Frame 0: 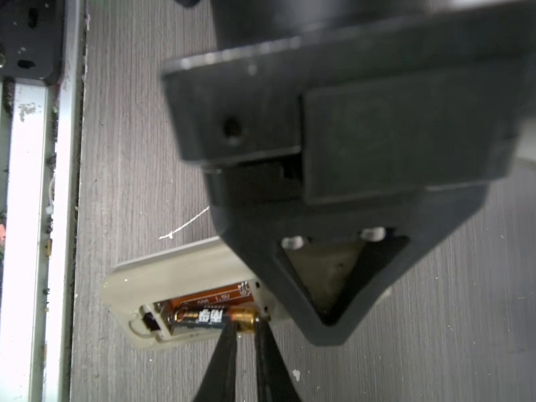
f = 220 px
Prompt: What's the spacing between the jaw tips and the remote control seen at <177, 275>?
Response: ~3.6 centimetres

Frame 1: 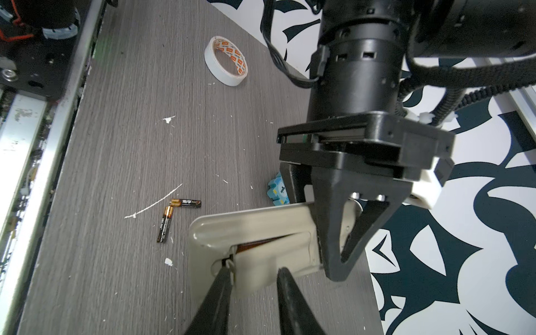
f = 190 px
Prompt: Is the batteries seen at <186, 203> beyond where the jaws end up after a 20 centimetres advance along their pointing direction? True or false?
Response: False

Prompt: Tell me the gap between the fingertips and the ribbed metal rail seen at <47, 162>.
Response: ~24.5 centimetres

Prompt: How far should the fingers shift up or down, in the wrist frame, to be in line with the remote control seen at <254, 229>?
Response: Up 0.5 centimetres

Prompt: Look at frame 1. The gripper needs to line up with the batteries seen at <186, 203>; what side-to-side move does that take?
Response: Left 9.6 centimetres

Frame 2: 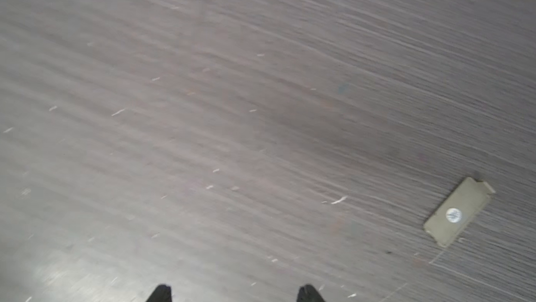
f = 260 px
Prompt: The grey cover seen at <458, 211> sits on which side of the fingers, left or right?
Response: Right

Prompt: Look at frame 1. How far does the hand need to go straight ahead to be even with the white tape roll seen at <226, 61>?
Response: ~41.2 centimetres

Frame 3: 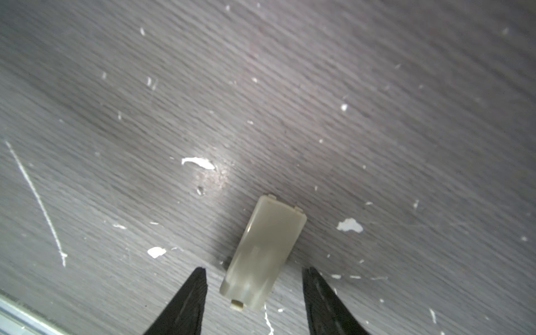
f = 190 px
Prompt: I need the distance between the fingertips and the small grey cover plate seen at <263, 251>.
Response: ~1.4 centimetres

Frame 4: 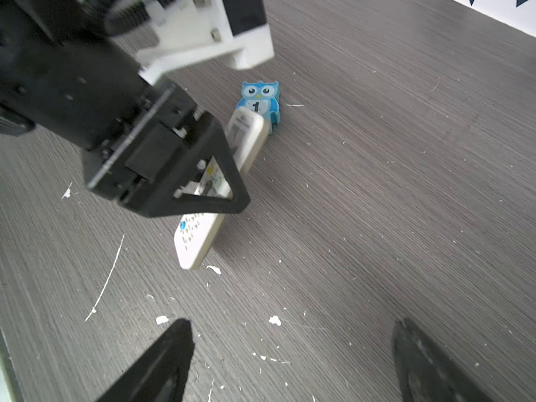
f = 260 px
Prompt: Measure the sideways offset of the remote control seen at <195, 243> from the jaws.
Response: Left 7.6 centimetres

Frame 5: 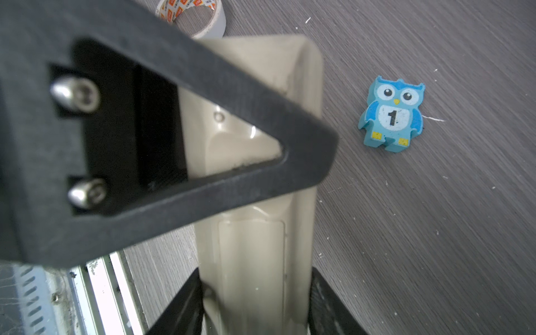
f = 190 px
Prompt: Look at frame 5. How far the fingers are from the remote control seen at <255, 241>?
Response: ~4.1 centimetres

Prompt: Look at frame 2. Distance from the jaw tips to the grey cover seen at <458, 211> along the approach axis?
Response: ~10.6 centimetres

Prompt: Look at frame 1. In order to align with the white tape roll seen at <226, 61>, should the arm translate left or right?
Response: Left

